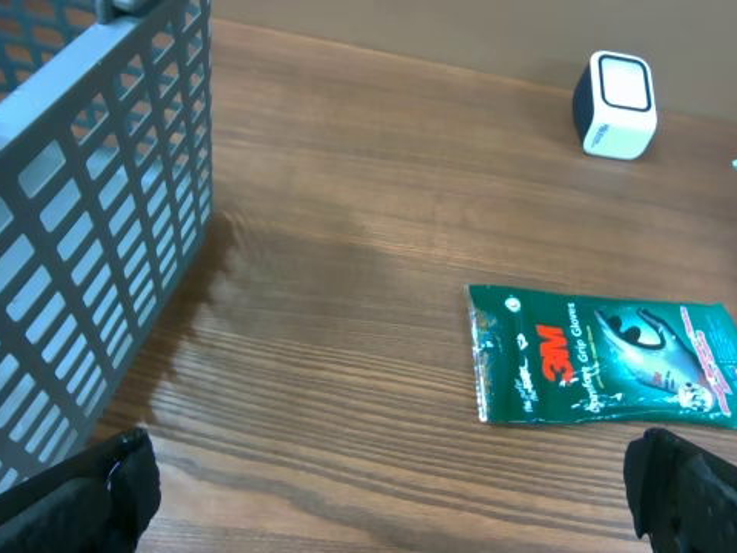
TCP correction for the basket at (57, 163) ... Left by 16cm; up by 2cm.
the green pouch lateral offset from the gripper axis ... Right by 18cm.
the green pouch forward offset from fingertips along the tool axis ... 31cm.
